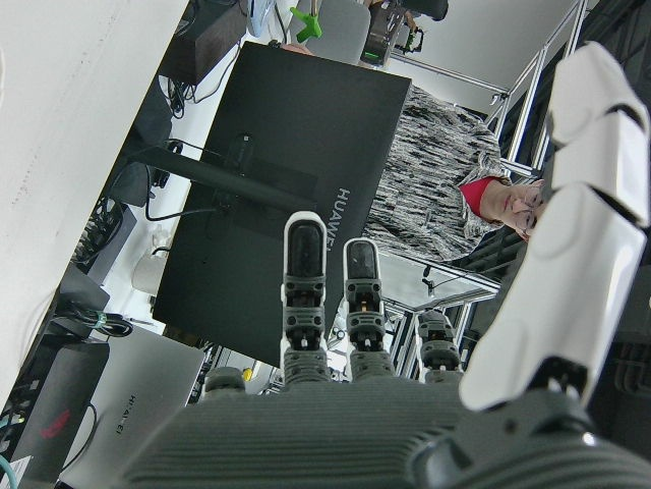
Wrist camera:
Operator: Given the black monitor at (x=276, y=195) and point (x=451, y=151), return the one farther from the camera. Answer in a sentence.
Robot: Of the black monitor at (x=276, y=195) and point (x=451, y=151), the more remote from the camera is point (x=451, y=151).
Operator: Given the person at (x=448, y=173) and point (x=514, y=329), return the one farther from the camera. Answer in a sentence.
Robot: Of the person at (x=448, y=173) and point (x=514, y=329), the more remote from the camera is the person at (x=448, y=173).
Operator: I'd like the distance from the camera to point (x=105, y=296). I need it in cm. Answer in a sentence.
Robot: The distance from the camera to point (x=105, y=296) is 80.0 centimeters.
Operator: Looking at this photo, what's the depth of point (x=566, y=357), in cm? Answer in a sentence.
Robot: The depth of point (x=566, y=357) is 8.2 centimeters.
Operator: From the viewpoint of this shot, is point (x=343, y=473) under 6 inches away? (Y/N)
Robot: Y.
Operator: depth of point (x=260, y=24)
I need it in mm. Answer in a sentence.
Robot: The distance from the camera to point (x=260, y=24) is 1078 millimeters.
